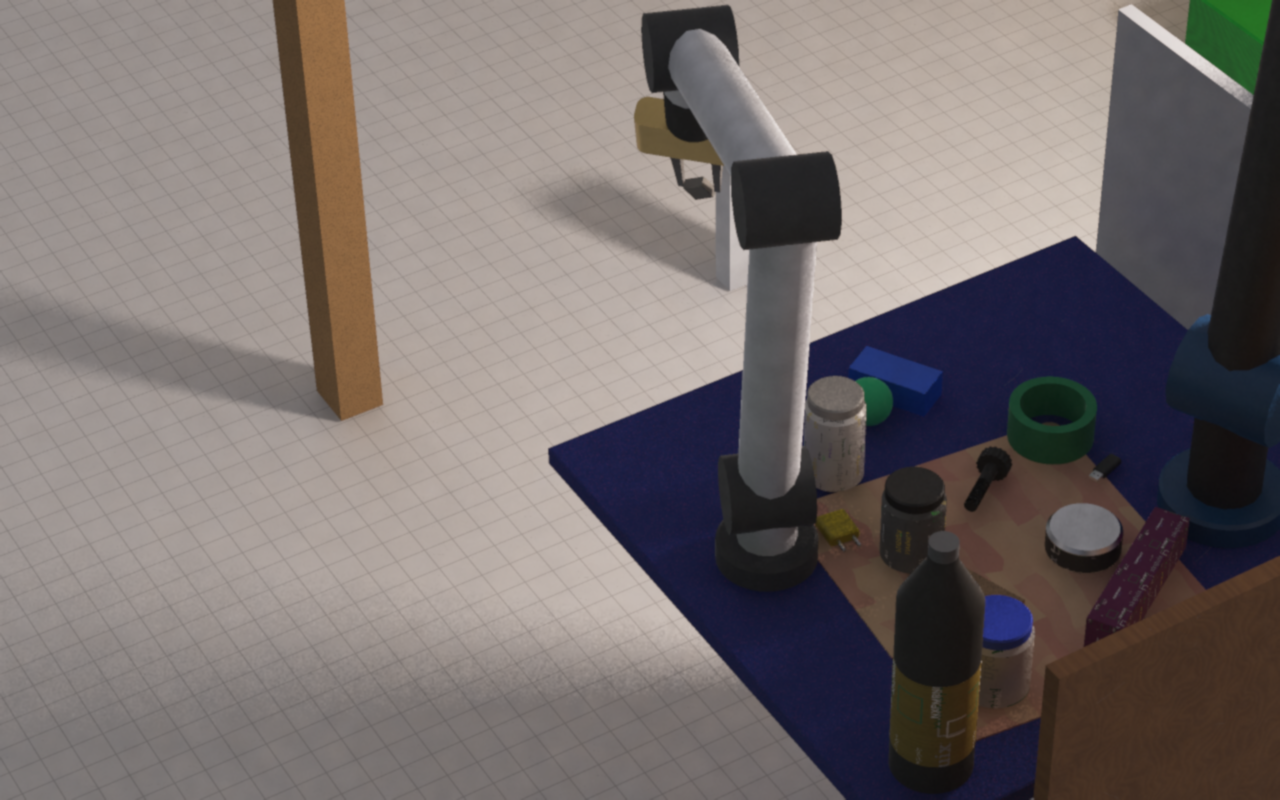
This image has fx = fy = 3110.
Measured from the camera, the USB stick at (1105, 467) is 11.6 ft away.
Measured from the camera, the jar at (835, 432) is 11.4 ft away.
Measured from the camera, the spot at (973, 486) is 11.5 ft away.
Measured from the camera, the spot at (811, 438) is 11.4 ft away.
